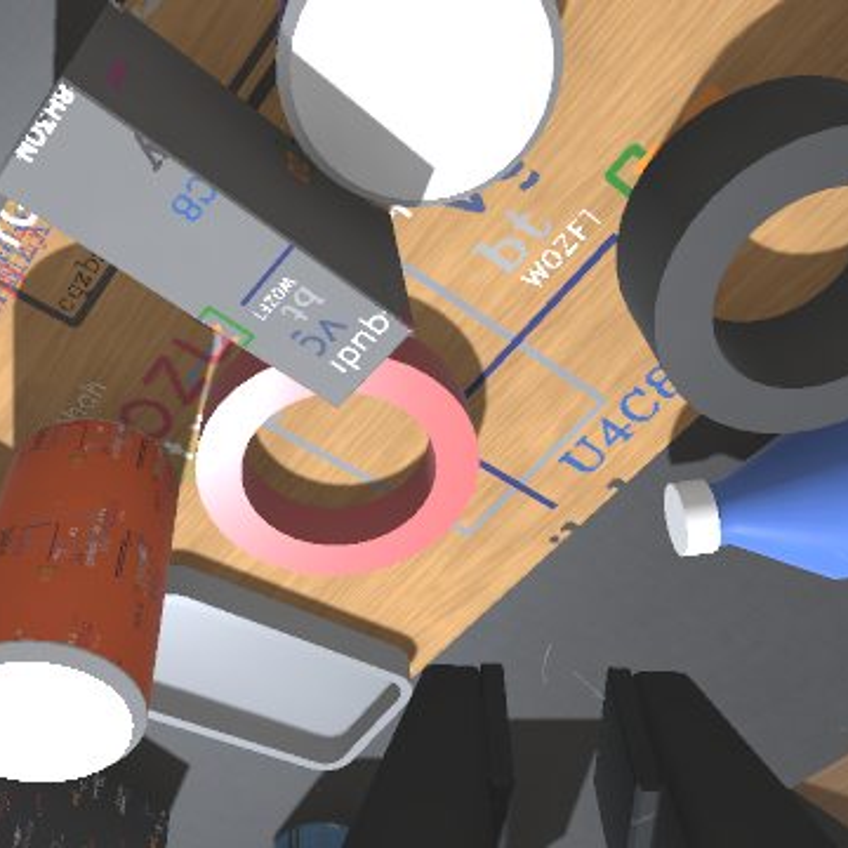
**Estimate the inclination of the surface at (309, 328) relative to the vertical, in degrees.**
90

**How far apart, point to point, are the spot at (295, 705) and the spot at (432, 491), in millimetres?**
163

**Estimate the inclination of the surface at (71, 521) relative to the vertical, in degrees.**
0

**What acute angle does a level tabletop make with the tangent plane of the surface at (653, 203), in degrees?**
90

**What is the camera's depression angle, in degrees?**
54

